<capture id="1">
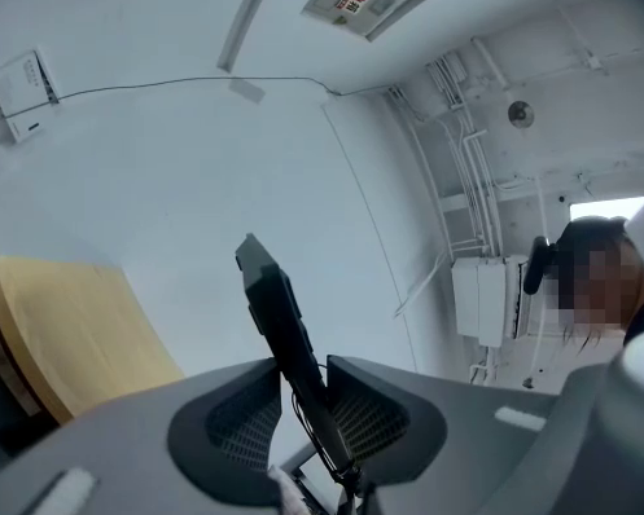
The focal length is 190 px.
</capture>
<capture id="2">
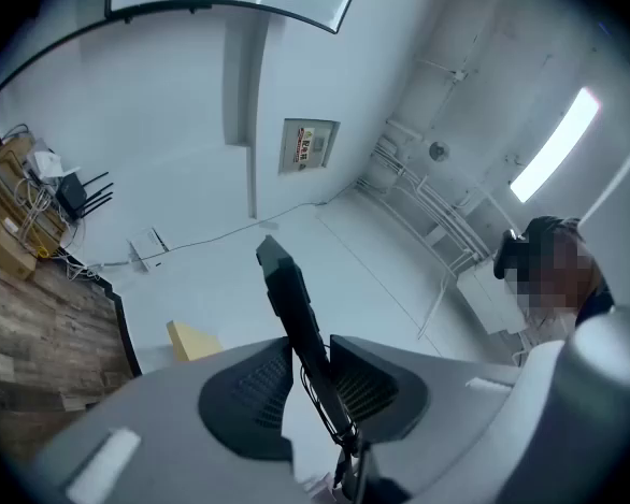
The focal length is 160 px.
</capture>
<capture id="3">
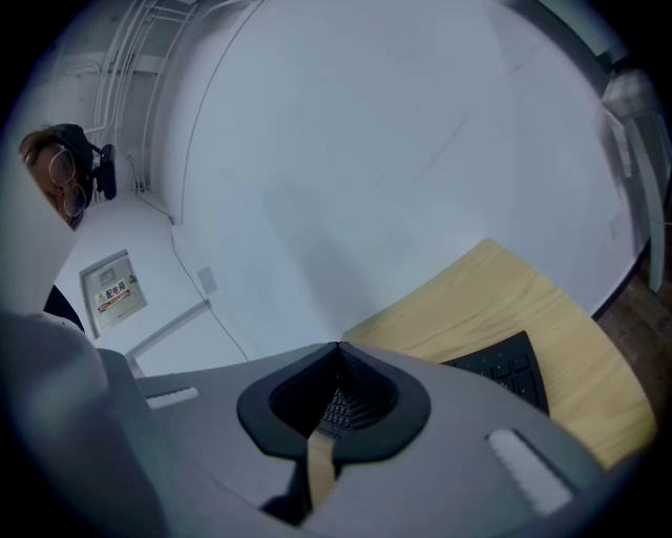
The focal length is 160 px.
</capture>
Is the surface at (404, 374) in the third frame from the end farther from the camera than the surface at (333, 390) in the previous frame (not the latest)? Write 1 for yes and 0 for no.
0
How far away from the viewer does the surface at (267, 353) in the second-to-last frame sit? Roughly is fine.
8 centimetres
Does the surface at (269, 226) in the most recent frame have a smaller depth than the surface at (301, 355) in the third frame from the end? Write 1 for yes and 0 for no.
0
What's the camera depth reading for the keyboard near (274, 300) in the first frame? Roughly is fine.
8 centimetres
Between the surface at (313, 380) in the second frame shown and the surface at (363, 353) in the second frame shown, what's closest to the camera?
the surface at (363, 353) in the second frame shown
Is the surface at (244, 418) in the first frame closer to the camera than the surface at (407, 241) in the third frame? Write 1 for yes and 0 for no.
1
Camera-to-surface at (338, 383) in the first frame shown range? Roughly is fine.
9 centimetres
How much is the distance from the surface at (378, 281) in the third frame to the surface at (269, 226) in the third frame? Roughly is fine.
44 centimetres
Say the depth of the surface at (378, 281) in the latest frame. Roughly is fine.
48 centimetres
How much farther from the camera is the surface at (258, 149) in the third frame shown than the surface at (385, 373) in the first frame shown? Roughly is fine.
38 centimetres
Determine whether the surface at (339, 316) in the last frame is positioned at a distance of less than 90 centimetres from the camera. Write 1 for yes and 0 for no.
1
